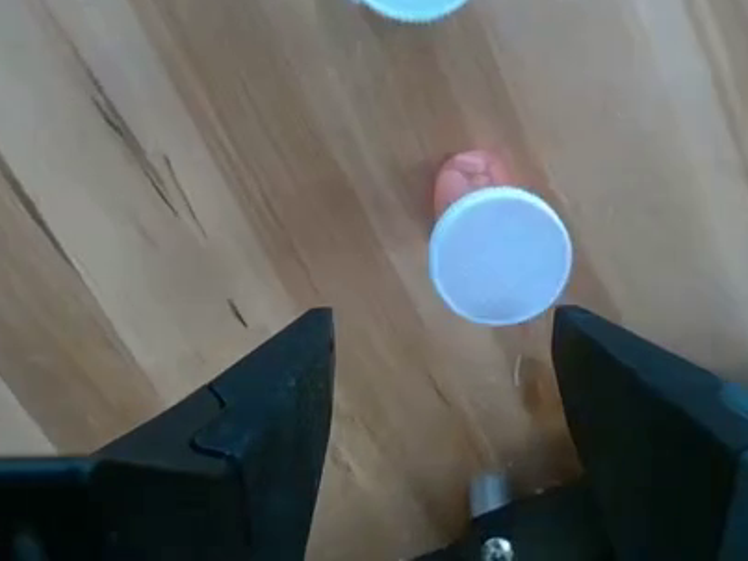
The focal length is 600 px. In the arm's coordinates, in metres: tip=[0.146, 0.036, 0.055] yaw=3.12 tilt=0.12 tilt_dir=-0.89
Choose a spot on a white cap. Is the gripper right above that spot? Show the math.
White cap: pixel (502, 253)
Where the gripper would land: (454, 314)
Offset right in the image ≈ 0.009 m
Offset up in the image ≈ 0.012 m
Image right, in the arm's axes = (cos(yaw), sin(yaw)) = (cos(3.12), sin(3.12)) = (-1.000, 0.022)
Image up, in the arm's axes = (-sin(yaw), cos(yaw)) = (-0.022, -1.000)
Move = offset right × image right + offset up × image up = 0.009 × (-1.000, 0.022) + 0.012 × (-0.022, -1.000) = (-0.009, -0.012) m
New position = tip + move = (0.146, 0.036) + (-0.009, -0.012) = (0.137, 0.024) m
Distance to move = √((-0.009)² + (-0.012)²) = 0.015 m
Lined up (within 0.02 m)? 0.015 < 0.02, so yes
